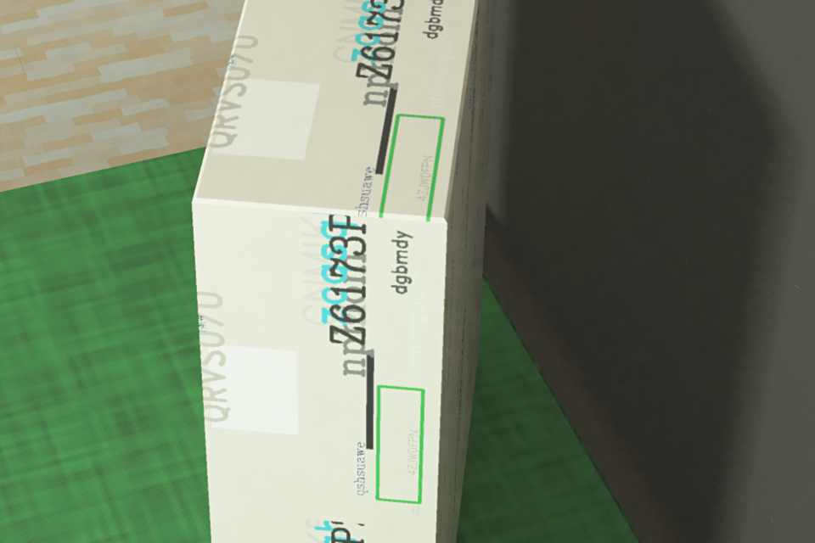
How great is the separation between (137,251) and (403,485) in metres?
0.268

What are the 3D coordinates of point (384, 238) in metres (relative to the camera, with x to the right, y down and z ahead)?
(-0.005, -0.007, 0.529)

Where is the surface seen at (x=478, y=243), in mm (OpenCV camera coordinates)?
(21, -8, 711)

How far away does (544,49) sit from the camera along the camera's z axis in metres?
0.771

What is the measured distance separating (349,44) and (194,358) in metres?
0.240

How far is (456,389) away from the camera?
642 millimetres

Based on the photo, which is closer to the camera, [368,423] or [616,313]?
[368,423]

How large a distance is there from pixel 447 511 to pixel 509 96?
0.205 meters

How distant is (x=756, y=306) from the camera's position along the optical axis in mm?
660

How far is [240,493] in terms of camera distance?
1.934 ft

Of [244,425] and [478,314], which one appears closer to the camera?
[244,425]

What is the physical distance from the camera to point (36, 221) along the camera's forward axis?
2.745 ft

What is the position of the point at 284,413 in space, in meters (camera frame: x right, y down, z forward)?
(-0.029, 0.034, 0.569)

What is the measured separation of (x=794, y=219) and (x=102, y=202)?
0.993ft

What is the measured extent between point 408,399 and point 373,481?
0.099 ft

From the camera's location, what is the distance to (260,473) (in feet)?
1.915

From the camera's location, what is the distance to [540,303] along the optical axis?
833 mm

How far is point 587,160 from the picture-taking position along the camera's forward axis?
758 mm

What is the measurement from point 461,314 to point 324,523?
2.92 inches

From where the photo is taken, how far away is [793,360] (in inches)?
25.39

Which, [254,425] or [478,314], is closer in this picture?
[254,425]
